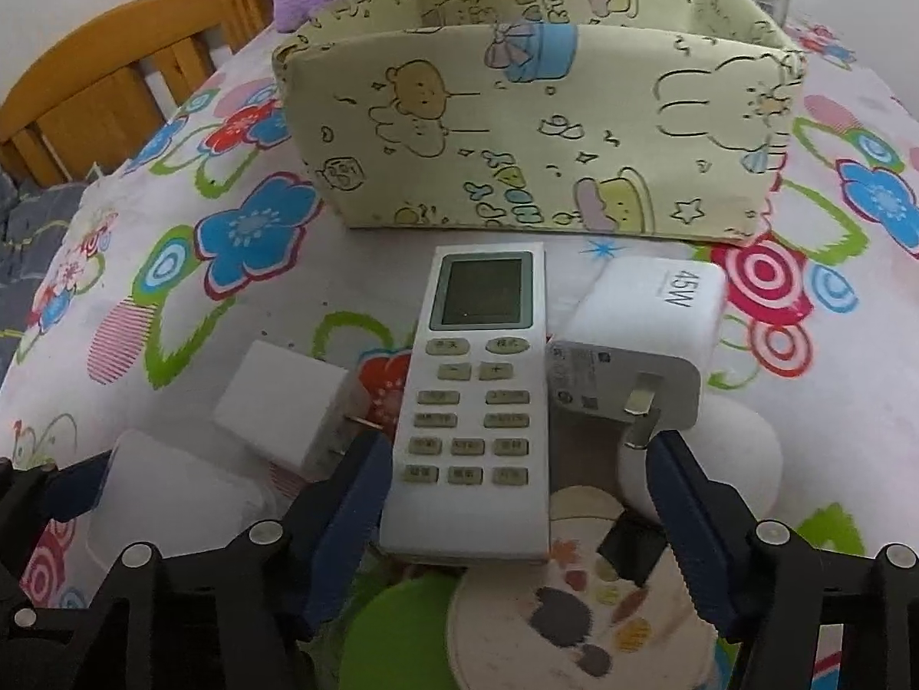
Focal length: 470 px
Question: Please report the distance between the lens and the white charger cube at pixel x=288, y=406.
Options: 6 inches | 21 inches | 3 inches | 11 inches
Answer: 6 inches

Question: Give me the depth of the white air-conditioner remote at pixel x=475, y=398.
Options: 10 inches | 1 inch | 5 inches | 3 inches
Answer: 5 inches

